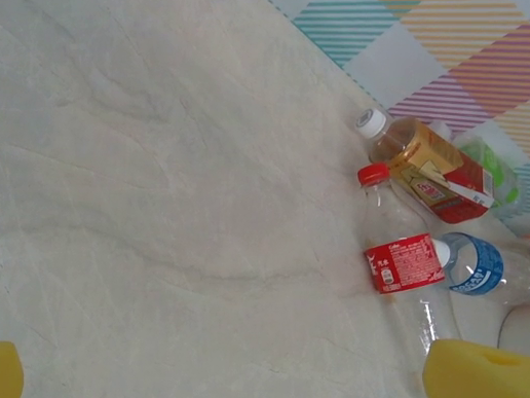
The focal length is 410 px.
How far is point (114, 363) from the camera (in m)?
0.267
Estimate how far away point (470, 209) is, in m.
0.461
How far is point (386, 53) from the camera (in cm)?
48.8
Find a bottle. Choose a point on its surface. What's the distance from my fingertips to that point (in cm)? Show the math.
Where the fingertips would meet: pixel (222, 362), depth: about 9.3 cm
Bottle: pixel (504, 273), depth: about 43.1 cm
Ahead = object depth - fingertip depth = 43.1 - 9.3 = 33.8 cm
Right of the fingertips: about 30.8 cm
Down from the fingertips: about 3.3 cm
Straight-line distance = sqrt(ahead^2 + right^2 + down^2) = sqrt(33.8^2 + 30.8^2 + 3.3^2) = 45.8 cm
